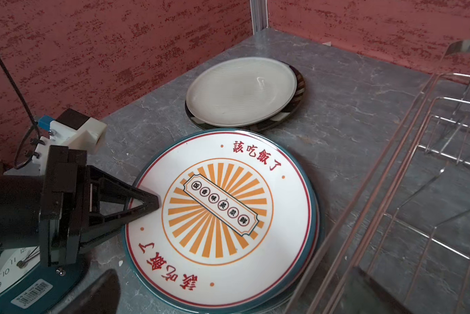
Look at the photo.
Check whether the plate at x=240, y=93 lies right of the TCP.
1. No
2. Yes
-> 2
How far back from the lens is the plate at x=240, y=93?
1. 30 centimeters
2. 44 centimeters
3. 66 centimeters
-> 2
What's the spacing between the jaw tips and the dish rack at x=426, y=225?
1. 42 centimeters
2. 16 centimeters
3. 10 centimeters
4. 26 centimeters
-> 4
